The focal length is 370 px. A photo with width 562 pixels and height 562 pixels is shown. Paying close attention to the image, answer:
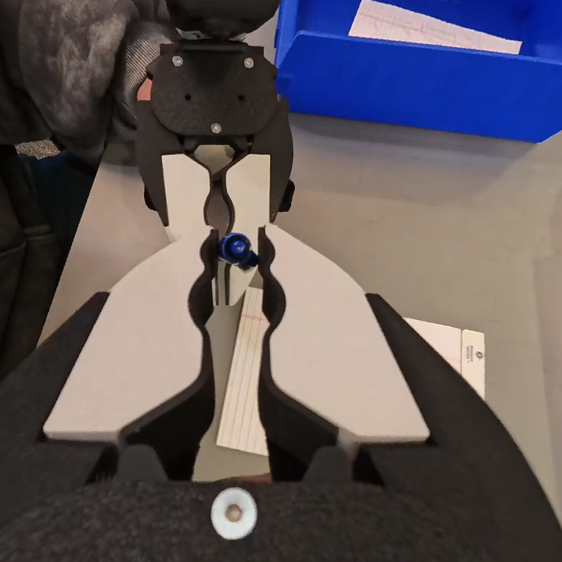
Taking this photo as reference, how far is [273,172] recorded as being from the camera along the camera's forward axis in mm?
214

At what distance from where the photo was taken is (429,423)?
0.229ft

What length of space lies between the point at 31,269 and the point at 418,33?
1.698ft

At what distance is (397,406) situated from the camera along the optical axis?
0.236ft

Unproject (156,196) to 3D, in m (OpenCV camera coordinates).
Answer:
(-0.072, -0.049, 0.200)

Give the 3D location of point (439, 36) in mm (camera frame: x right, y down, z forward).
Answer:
(175, -278, 424)

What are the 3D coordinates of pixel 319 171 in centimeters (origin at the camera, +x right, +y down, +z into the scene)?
(3.5, -11.0, 36.4)

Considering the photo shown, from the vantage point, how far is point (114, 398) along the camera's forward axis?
0.218 ft

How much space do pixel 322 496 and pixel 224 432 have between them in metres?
0.256

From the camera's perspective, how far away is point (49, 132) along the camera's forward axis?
1.153 ft

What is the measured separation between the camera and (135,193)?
13.13 inches

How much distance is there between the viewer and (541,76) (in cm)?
31.0

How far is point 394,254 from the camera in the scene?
35.2 centimetres

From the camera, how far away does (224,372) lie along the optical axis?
304mm
